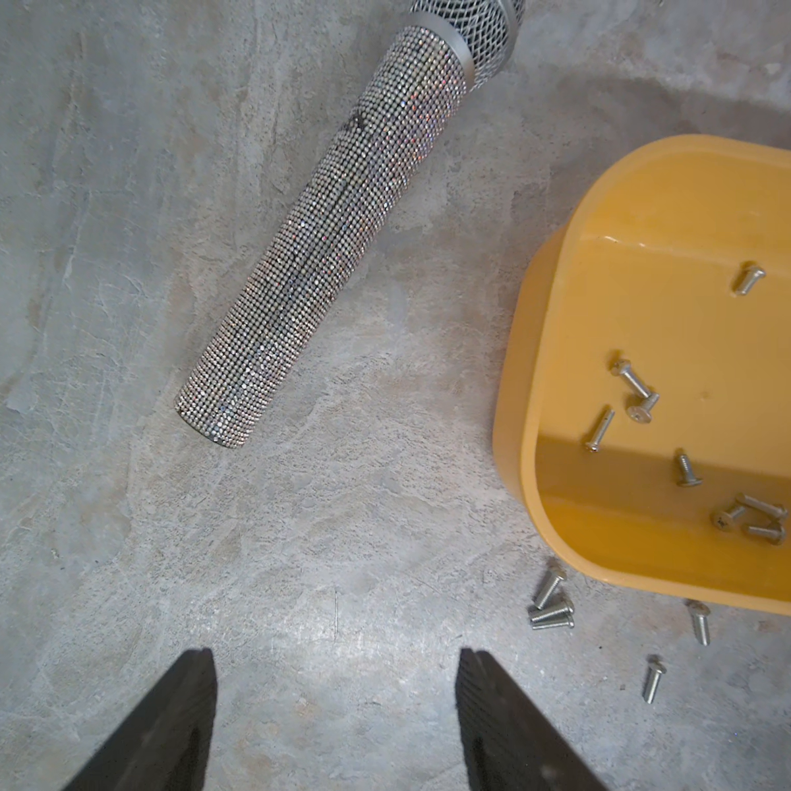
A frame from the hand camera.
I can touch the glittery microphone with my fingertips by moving 47 millimetres right, 132 millimetres up and 159 millimetres forward.
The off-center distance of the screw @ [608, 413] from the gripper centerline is 141 millimetres right.
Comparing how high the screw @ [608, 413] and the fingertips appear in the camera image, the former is higher.
